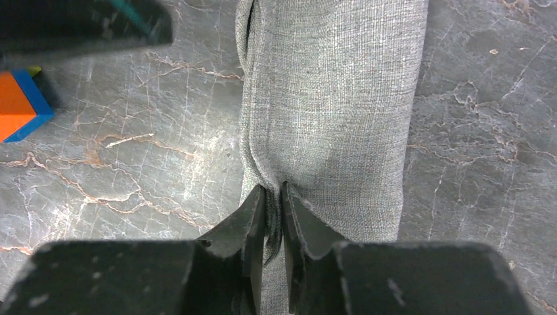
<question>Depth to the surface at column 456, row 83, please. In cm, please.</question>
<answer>Roughly 13.9 centimeters from the viewpoint.</answer>
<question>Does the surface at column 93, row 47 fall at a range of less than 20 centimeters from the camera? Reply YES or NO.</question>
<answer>YES</answer>
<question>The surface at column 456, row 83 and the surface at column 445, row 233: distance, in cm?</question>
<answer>It's about 7.7 centimeters.</answer>
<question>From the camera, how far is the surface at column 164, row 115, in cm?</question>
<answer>The camera is 16.5 centimeters from the surface at column 164, row 115.</answer>
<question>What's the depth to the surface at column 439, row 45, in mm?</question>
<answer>Maybe 137 millimeters.</answer>
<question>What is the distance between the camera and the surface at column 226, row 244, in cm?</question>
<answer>It's about 7.4 centimeters away.</answer>
